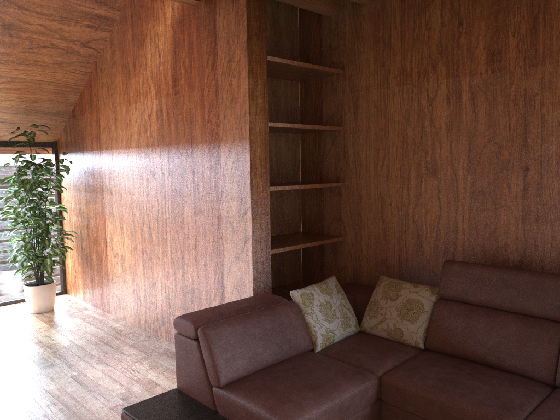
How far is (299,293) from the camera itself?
2.67 m

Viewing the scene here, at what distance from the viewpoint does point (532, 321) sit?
7.42 ft

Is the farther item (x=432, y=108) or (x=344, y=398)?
(x=432, y=108)

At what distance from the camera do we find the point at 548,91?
2388mm

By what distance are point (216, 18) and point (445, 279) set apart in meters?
1.98

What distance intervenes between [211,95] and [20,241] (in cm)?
293

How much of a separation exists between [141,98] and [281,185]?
1.33 metres

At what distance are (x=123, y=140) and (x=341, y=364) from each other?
2.51 m

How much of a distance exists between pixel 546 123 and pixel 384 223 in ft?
3.64

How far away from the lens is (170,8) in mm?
3201

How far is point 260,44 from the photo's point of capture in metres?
2.75

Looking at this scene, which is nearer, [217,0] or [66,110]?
[217,0]

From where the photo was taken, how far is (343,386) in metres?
2.15

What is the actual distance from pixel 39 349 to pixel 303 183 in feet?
7.33

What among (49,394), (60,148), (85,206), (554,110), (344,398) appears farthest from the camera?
(60,148)

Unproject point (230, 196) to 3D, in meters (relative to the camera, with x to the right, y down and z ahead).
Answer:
(-0.34, -0.10, 2.91)

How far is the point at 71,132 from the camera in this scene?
456 centimetres

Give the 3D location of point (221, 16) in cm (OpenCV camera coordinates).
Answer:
(-39, -114, 283)

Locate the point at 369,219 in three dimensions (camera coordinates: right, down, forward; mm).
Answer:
(545, 45, 3220)

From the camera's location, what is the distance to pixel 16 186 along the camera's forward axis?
430cm

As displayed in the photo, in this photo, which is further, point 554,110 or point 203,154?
point 203,154

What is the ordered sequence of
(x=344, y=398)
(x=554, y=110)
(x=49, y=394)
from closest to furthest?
(x=344, y=398)
(x=554, y=110)
(x=49, y=394)

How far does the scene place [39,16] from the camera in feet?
11.3
